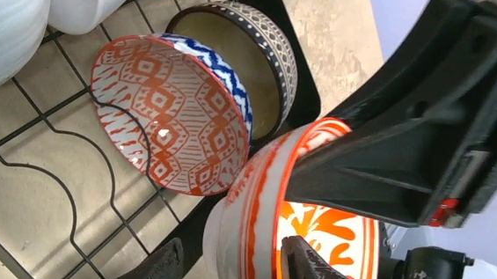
Is 42 millimeters more than the distance from the fingertips to the orange floral bowl at (x=253, y=219)? Answer: Yes.
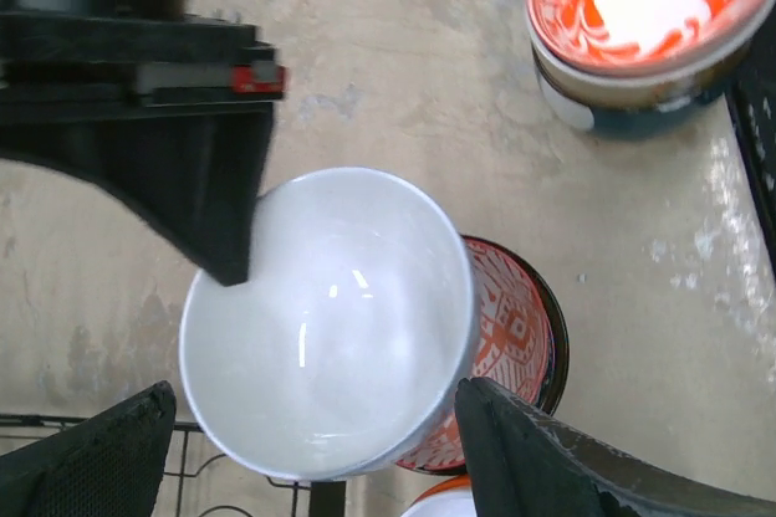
Is 200 millimeters more than the distance from the fingertips to the orange bowl at (x=618, y=37)? Answer: No.
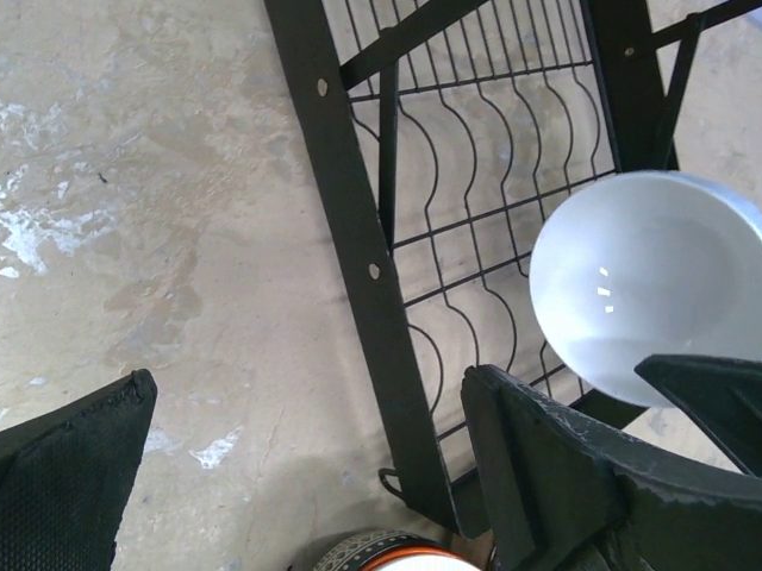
Is 130 millimeters more than the distance from the fingertips to the white bowl at (x=661, y=267)? Answer: No.
